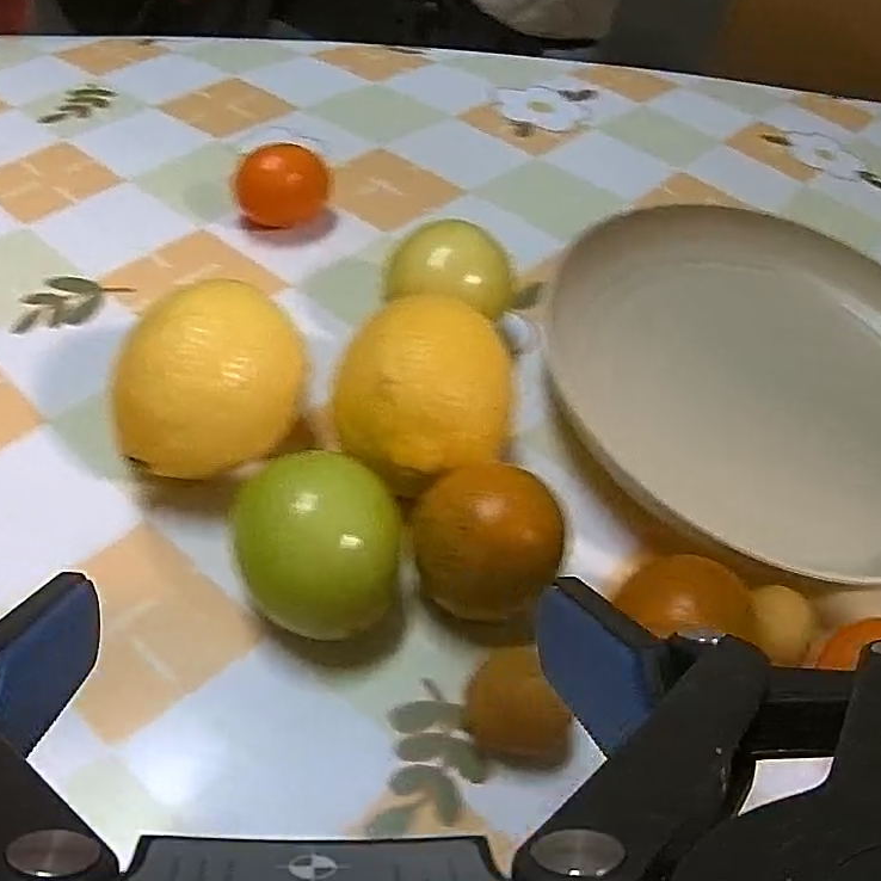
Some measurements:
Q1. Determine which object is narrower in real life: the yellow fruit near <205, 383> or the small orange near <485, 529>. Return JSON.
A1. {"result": "small orange"}

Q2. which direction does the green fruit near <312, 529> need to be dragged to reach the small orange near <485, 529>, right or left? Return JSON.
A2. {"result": "right"}

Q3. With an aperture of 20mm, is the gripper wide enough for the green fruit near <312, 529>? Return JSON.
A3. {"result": false}

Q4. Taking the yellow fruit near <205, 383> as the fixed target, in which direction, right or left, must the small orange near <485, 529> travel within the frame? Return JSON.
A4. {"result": "left"}

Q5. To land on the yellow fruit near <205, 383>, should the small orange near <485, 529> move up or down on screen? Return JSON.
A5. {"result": "up"}

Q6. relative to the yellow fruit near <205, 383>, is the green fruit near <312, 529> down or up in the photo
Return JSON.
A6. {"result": "down"}

